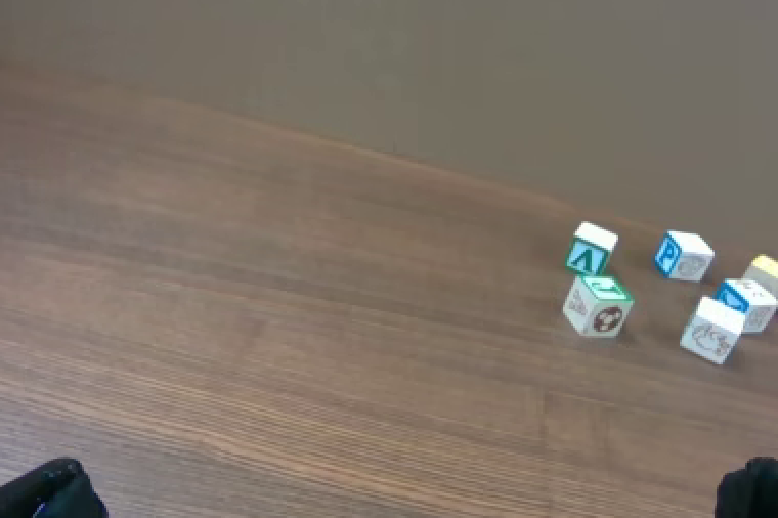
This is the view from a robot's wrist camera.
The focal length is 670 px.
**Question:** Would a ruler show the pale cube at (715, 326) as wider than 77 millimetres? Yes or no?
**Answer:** no

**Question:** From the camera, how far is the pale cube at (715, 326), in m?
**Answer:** 0.438 metres

